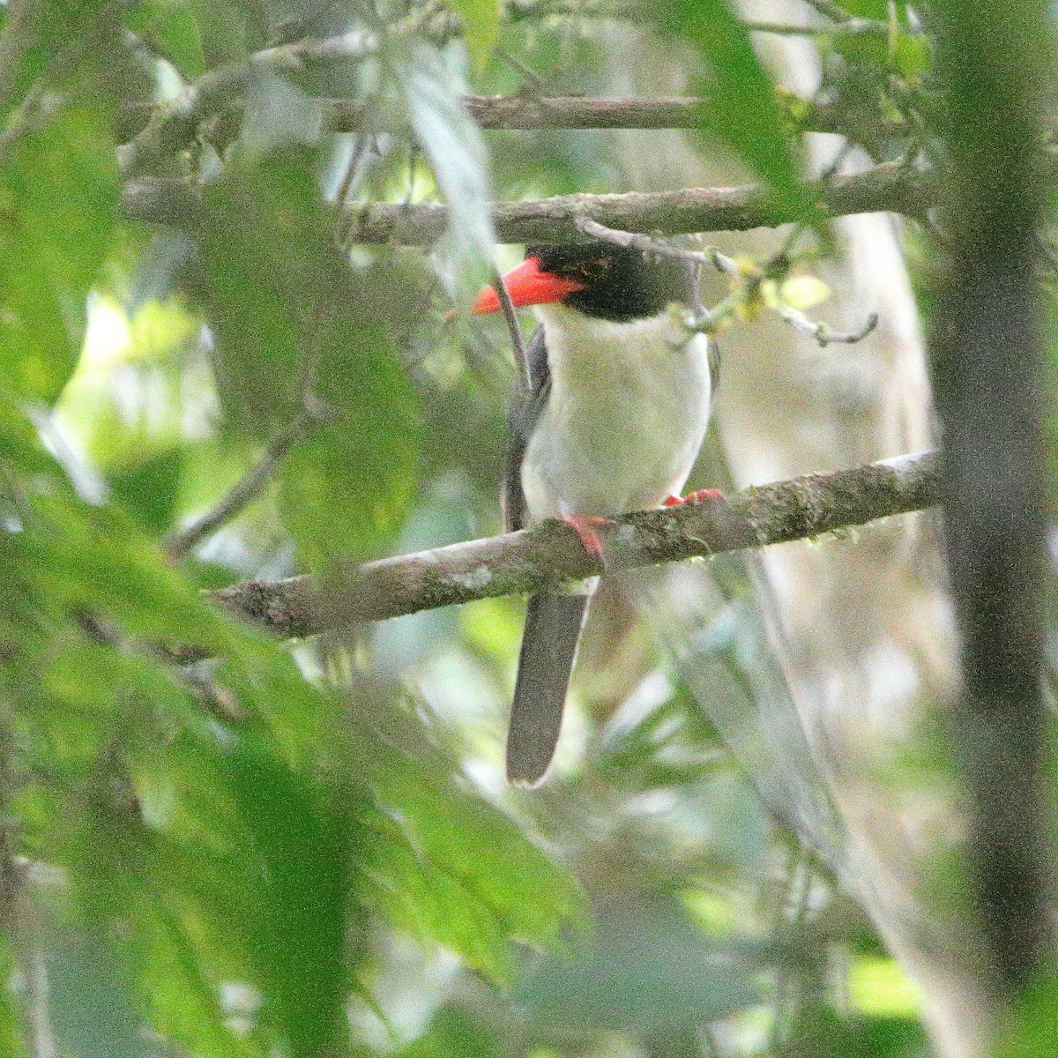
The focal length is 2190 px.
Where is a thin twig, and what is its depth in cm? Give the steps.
Position in the image: (571, 559)
Endpoints: (190, 654), (936, 480)
Apparent size = √((936 − 190)² + (654 − 480)²) = 766 px
Real size ≈ 27.4 cm
Depth = focal length × real size ÷ apparent size = 2190 × 27.4 ÷ 766 = 78.3 cm
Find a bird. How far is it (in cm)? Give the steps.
Position in the image: (594, 435)
Endpoints: (531, 783), (624, 245)
Apparent size = √((624 − 531)² + (783 − 245)²) = 546 px
Real size ≈ 23.4 cm
Depth = focal length × real size ÷ apparent size = 2190 × 23.4 ÷ 546 = 93.9 cm
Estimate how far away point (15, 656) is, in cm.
46.8
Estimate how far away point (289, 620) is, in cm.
71.4
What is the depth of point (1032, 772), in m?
0.380
